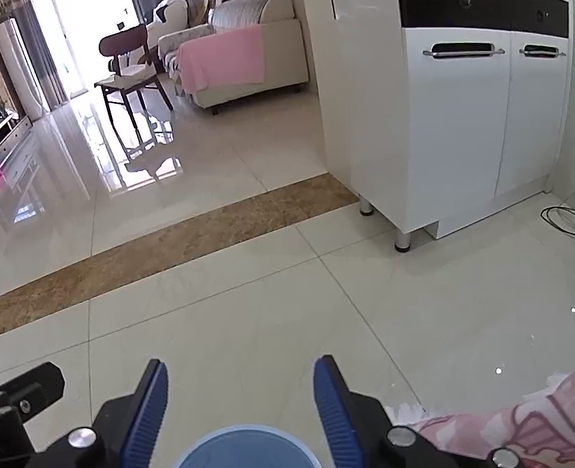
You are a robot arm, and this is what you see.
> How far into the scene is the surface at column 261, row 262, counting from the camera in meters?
1.179
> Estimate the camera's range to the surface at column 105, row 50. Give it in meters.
2.302
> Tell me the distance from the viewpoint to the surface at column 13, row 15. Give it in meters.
3.470
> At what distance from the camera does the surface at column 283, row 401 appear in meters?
0.781
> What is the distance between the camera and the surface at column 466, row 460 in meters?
0.069
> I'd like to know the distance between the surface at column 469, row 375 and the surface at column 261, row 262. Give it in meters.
0.716
